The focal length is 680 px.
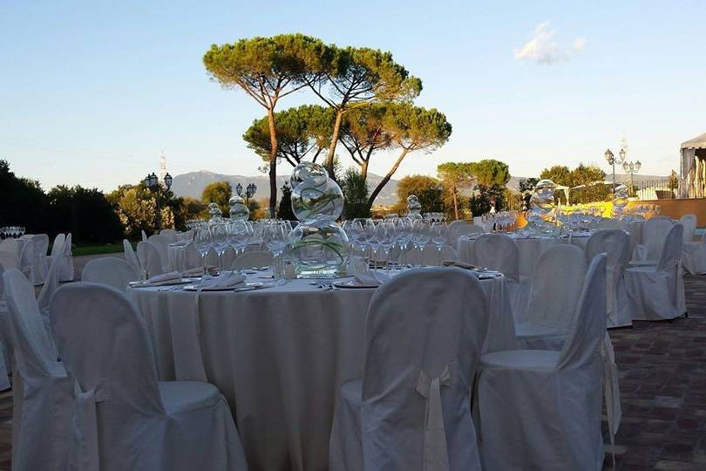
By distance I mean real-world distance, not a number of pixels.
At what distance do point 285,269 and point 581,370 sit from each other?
4.19ft

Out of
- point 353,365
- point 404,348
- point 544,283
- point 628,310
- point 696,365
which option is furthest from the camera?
point 628,310

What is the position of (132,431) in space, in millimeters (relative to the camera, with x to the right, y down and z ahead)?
(-690, 611, 2117)

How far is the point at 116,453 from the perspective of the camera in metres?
2.11

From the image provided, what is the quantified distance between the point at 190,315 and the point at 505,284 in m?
1.30

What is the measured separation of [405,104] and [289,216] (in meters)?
10.1

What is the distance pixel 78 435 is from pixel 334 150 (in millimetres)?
23324

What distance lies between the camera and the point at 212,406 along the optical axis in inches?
91.7

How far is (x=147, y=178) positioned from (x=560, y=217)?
11109mm

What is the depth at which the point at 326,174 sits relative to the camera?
3219 millimetres

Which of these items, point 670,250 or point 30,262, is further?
point 30,262

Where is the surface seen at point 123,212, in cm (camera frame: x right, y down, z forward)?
(-1013, -102, 2989)

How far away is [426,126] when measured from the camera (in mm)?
26625

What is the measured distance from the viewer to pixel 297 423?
247cm

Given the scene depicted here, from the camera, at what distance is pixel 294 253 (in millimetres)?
2951

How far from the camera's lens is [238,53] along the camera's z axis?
21.7 m

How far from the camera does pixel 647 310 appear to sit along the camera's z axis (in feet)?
19.9

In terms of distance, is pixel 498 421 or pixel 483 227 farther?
pixel 483 227

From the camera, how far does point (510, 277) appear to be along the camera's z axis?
5160 mm

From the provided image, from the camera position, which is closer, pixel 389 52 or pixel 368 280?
pixel 368 280

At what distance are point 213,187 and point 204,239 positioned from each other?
55.6 m

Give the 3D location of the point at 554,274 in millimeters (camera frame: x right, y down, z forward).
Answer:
(1001, 192, 3361)

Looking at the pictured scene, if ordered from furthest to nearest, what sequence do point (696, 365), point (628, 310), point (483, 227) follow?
point (483, 227)
point (628, 310)
point (696, 365)
